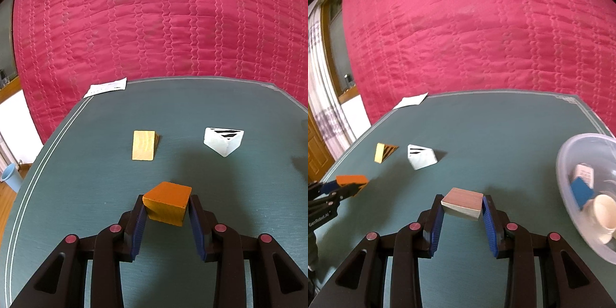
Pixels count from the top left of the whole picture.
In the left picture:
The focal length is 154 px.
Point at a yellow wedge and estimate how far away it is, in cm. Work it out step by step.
Location: (144, 145)
Edges: (144, 160), (146, 130)
Apparent size = √((146 - 144)² + (160 - 130)²) = 30 px
Real size ≈ 4.1 cm
Distance = focal length · real size / apparent size = 154 · 4.1 / 30 = 21.0 cm
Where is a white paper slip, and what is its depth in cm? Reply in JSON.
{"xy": [106, 87], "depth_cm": 45.8}
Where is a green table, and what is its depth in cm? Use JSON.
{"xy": [243, 208], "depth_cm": 15.0}
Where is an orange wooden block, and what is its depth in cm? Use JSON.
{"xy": [167, 202], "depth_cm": 10.0}
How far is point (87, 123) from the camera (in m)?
0.299
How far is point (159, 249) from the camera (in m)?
0.125
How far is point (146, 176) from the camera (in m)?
0.190
